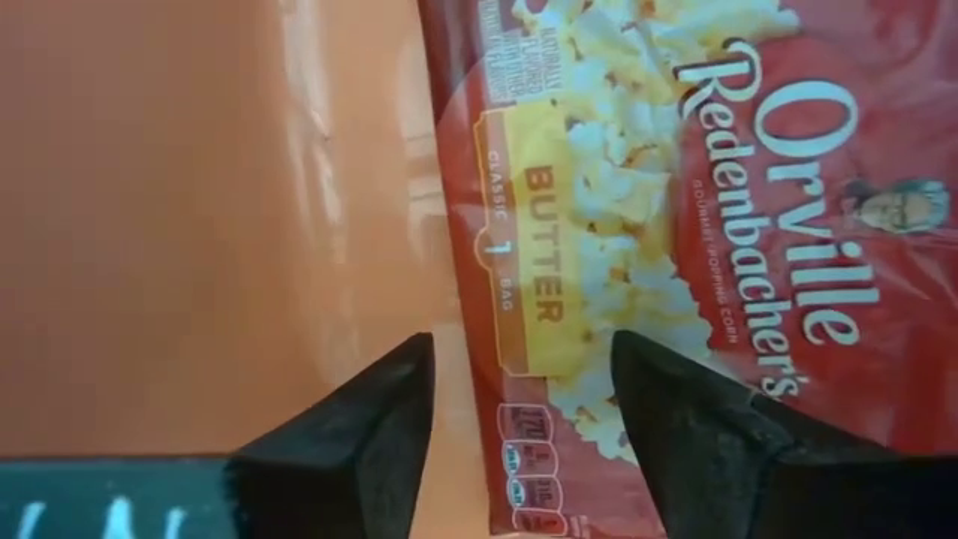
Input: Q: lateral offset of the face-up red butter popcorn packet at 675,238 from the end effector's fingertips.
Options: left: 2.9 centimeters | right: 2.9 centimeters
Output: right: 2.9 centimeters
